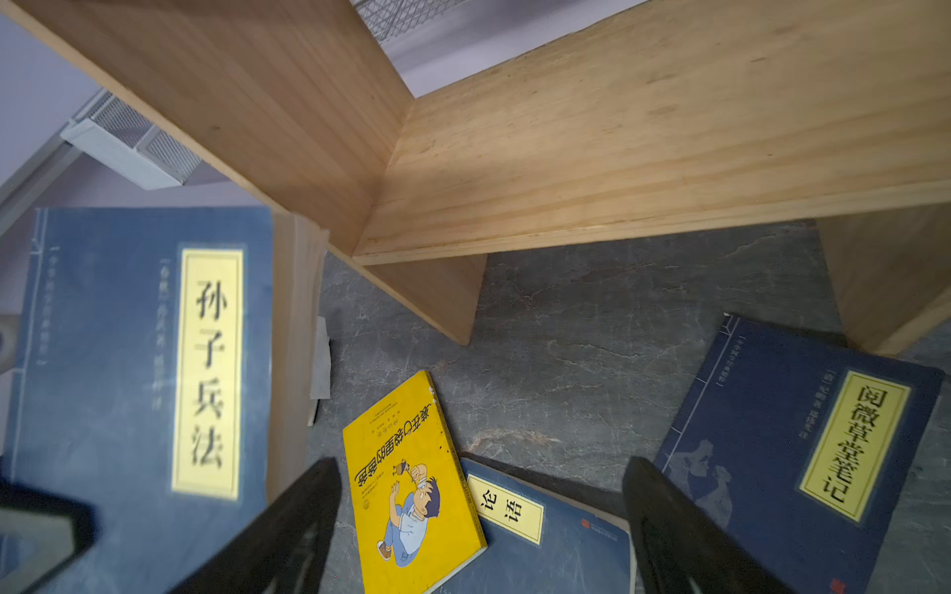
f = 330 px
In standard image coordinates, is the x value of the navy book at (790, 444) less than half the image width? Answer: No.
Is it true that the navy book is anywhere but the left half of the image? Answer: Yes.
